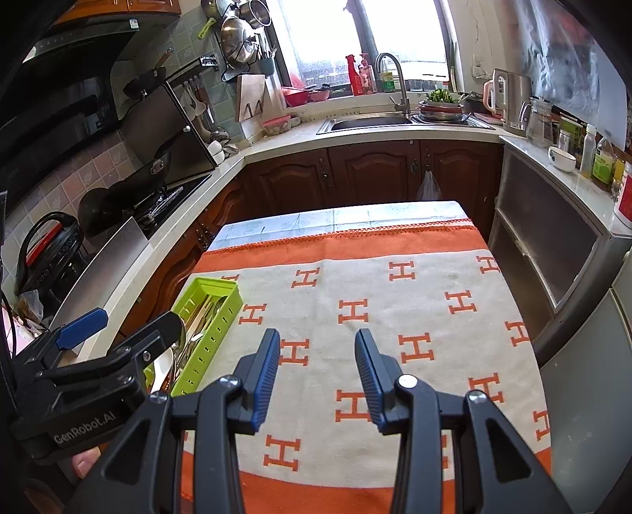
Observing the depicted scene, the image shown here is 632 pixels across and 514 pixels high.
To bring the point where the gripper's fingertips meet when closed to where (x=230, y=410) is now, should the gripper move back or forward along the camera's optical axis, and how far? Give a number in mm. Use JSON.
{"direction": "back", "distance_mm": 59}

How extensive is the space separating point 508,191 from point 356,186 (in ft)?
2.110

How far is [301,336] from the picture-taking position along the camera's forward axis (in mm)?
356

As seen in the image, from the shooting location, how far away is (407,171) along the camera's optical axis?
0.850 metres

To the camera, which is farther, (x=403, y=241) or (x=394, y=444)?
(x=403, y=241)

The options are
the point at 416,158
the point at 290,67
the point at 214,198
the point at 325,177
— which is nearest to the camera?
the point at 214,198

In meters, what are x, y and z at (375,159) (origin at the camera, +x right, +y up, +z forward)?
(0.228, 0.437, 0.844)

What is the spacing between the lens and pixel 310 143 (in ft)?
2.736

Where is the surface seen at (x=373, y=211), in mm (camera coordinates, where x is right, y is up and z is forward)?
(136, 148, 564)

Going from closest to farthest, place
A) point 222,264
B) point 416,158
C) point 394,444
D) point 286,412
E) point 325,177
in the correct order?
point 394,444
point 286,412
point 222,264
point 416,158
point 325,177

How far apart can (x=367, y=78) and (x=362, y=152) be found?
0.680 metres

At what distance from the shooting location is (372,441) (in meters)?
0.225

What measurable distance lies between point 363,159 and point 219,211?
0.572m

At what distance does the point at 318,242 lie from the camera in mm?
508

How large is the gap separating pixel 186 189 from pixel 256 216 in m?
0.355

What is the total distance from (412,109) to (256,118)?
0.839 metres

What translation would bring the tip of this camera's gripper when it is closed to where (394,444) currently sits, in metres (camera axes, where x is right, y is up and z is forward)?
(0.088, -0.160, 0.086)

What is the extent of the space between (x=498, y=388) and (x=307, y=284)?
35.2 cm

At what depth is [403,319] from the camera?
33.7 cm

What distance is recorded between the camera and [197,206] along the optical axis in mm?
639

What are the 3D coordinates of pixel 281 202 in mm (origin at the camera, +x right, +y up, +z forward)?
(-156, 311, 1038)

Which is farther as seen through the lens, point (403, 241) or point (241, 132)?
point (241, 132)

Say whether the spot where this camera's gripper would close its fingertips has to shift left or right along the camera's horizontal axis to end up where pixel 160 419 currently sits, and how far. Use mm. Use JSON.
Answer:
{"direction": "left", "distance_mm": 52}

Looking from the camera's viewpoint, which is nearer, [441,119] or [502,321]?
[502,321]

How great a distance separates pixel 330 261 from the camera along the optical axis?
0.459 m

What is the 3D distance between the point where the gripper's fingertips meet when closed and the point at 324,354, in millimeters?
211

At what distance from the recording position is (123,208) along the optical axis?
0.637 meters
